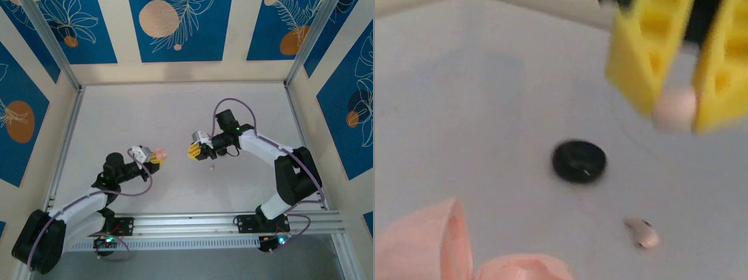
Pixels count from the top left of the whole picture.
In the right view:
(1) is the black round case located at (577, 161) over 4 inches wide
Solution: No
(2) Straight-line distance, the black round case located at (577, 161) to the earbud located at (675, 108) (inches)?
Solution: roughly 8.6 inches
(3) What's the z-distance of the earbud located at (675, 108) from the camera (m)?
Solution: The camera is 0.151 meters from the earbud located at (675, 108).
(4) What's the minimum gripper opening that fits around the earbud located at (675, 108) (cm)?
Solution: Just about 1.4 centimeters.
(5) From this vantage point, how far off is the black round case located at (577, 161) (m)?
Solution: I'd estimate 0.369 meters.
